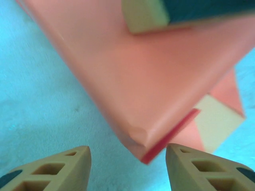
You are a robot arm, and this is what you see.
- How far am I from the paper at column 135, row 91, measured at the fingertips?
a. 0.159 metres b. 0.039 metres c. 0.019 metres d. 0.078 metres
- b.
